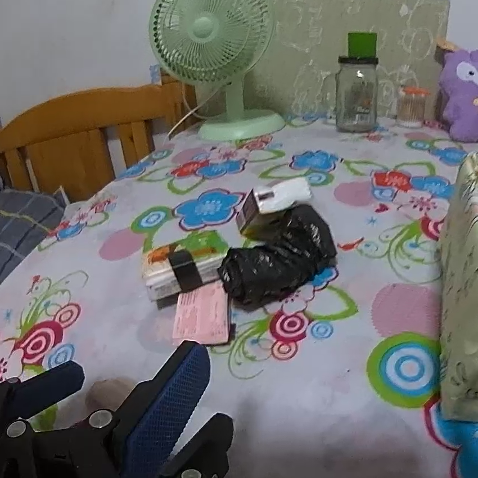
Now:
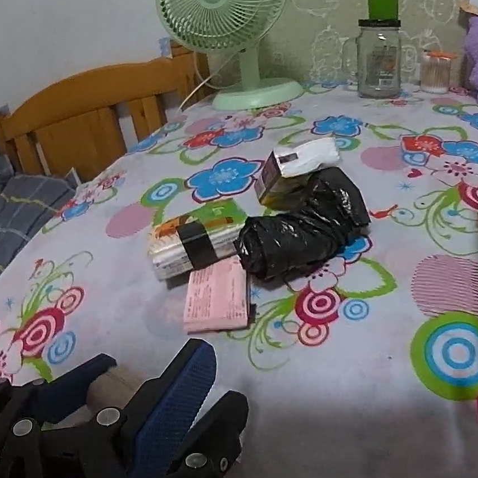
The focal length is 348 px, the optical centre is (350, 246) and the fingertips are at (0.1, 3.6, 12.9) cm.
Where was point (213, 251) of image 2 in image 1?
[199, 276]
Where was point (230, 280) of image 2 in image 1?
[214, 302]
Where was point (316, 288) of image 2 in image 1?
[288, 311]
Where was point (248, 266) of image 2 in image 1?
[229, 290]
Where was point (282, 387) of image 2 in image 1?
[256, 394]
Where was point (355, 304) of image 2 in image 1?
[321, 325]
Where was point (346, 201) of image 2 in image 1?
[316, 235]
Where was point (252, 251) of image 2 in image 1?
[233, 278]
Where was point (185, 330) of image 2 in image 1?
[175, 344]
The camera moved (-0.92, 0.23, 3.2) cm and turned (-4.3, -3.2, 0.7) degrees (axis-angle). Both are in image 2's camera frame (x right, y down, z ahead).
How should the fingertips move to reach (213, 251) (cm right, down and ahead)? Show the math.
Match in image 1: (199, 276)
Lens distortion: too large to triangulate
Estimated depth ≈ 20.8 cm
Right of the camera ≈ -8.7 cm
Down from the camera ≈ 0.3 cm
From the fingertips = (right, down, depth) - fingertips = (-8.7, 0.3, 20.8) - (0.1, 3.6, 12.9) = (-8.8, -3.3, 7.9) cm
Between the fingers? no
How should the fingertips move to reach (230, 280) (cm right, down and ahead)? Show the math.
Match in image 1: (214, 302)
Lens distortion: small
Without the rotation = (214, 302) rotated by (4.3, 3.2, -0.7) degrees = (238, 276)
Parallax in x = 238 - 230 = 8 px, too small to triangulate
Estimated depth ≈ 20.2 cm
Right of the camera ≈ -7.3 cm
Down from the camera ≈ 2.1 cm
From the fingertips = (right, down, depth) - fingertips = (-7.3, 2.1, 20.2) - (0.1, 3.6, 12.9) = (-7.4, -1.5, 7.3) cm
Between the fingers? no
